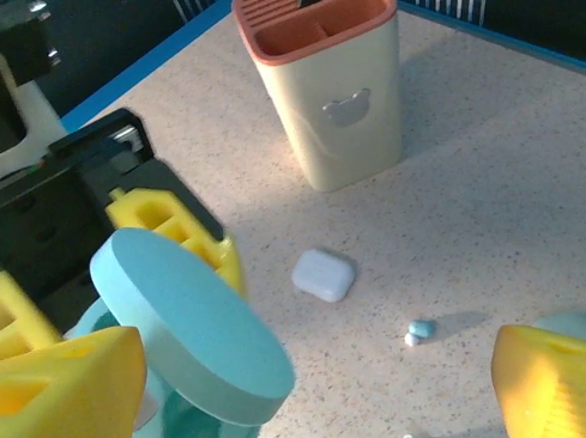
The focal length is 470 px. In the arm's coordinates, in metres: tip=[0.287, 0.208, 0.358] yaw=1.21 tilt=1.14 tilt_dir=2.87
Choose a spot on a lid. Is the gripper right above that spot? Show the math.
Lid: at (211, 348)
Where the gripper would land: below the picture
Error right in the picture ≈ -0.025 m
Error up in the picture ≈ 0.004 m
Picture right, in the arm's axes = (cos(yaw), sin(yaw)) = (cos(1.21), sin(1.21)) = (0.353, 0.936)
Picture up, in the arm's axes = (-sin(yaw), cos(yaw)) = (-0.936, 0.353)
Move = error right * picture right + error up * picture up = -0.025 * (0.353, 0.936) + 0.004 * (-0.936, 0.353) = (-0.013, -0.022) m
New position = tip + move = (0.287, 0.208) + (-0.013, -0.022) = (0.274, 0.186) m
Distance to move = sqrt((-0.013)^2 + (-0.022)^2) = 0.026 m
Lined up (within 0.02 m)? 0.026 >= 0.02, so no
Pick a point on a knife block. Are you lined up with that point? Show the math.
Knife block: at (326, 58)
Where the gripper would land: below the picture
Error right in the picture ≈ -0.019 m
Error up in the picture ≈ 0.292 m
Picture right, in the arm's axes = (cos(yaw), sin(yaw)) = (cos(1.21), sin(1.21)) = (0.353, 0.936)
Picture up, in the arm's axes = (-sin(yaw), cos(yaw)) = (-0.936, 0.353)
Move = error right * picture right + error up * picture up = -0.019 * (0.353, 0.936) + 0.292 * (-0.936, 0.353) = (-0.280, 0.085) m
New position = tip + move = (0.287, 0.208) + (-0.280, 0.085) = (0.007, 0.293) m
Distance to move = sqrt((-0.280)^2 + 0.085^2) = 0.293 m
Lined up (within 0.02 m)? 0.293 >= 0.02, so no
